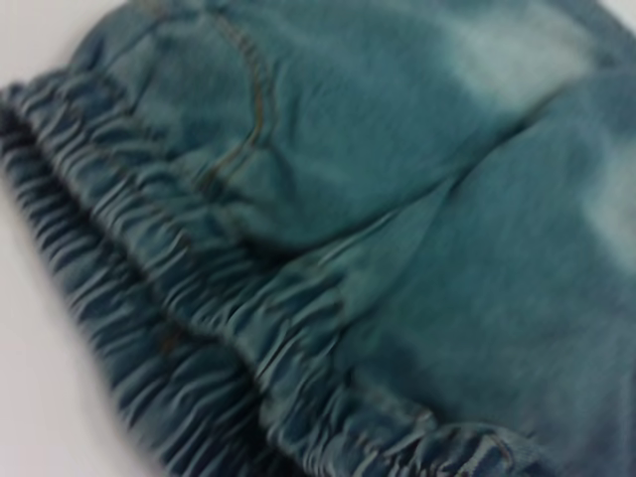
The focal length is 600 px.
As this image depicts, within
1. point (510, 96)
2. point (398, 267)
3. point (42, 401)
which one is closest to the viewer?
point (42, 401)

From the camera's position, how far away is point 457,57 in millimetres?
348

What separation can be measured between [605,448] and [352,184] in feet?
0.51

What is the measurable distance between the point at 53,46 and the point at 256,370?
0.479 feet

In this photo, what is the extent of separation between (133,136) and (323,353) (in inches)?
4.03

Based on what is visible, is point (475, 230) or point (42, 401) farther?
point (475, 230)

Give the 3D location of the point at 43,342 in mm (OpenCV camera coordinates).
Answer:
(-82, 31, 188)

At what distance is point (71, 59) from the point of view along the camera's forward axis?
0.23 metres

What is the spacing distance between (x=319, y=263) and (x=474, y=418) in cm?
8.6

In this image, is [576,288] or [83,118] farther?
[576,288]

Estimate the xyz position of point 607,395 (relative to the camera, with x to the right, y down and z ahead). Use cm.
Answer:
(13.2, 6.8, 27.2)

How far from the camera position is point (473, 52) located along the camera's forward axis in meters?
0.36

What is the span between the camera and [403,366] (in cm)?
23.4

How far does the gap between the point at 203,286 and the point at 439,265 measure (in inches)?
4.33

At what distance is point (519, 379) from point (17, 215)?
20.1cm

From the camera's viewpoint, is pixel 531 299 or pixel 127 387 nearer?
pixel 127 387

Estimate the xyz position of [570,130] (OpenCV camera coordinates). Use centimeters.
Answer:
(14.5, -6.2, 34.1)

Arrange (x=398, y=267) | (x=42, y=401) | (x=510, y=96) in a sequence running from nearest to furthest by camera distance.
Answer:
(x=42, y=401) < (x=398, y=267) < (x=510, y=96)

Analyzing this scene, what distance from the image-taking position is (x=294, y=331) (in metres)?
0.21

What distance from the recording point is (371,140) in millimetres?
278

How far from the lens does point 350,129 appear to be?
27.5cm

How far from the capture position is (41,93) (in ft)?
0.67

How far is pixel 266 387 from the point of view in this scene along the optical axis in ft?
0.64
